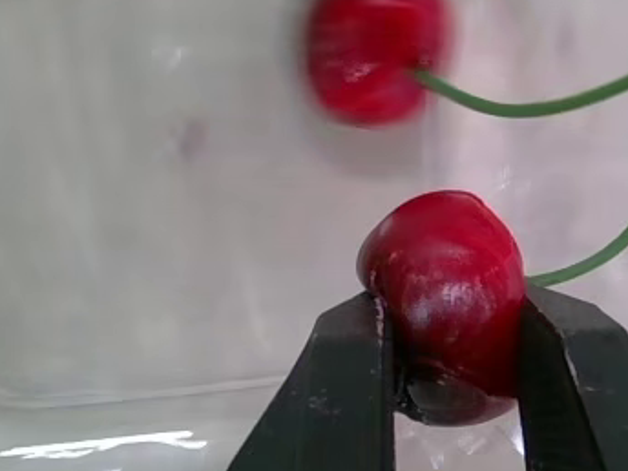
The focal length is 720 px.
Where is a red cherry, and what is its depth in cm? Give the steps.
Position in the image: (378, 17)
Endpoints: (305, 40), (446, 40)
Size in the image = 446 - 305 = 141 px
True size ≈ 2.8 cm
Depth = focal length * true size / size in the image = 720 * 2.8 / 141 = 14.3 cm
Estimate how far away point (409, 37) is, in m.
0.142
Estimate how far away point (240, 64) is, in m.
0.140
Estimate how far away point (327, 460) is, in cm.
6.5
